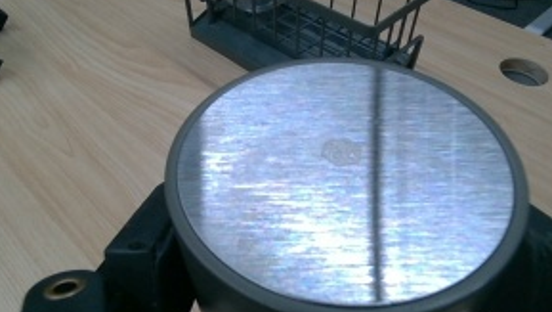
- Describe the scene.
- A round, shiny brushed-metal surface with a dark grey rim fills much of the view, with black parts beside it. Behind it is a light wood-grain desk with a black wire basket or rack on it. There is also a round hole in the desk on the right.
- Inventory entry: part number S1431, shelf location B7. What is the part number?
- S1431
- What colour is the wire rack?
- The wire rack is black.
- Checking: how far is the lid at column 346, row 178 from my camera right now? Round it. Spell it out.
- Seven centimetres
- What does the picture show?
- It shows a round metallic disc with a dark rim, seen close up above a wooden-looking desk with a black wire rack on it.
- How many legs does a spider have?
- Eight legs
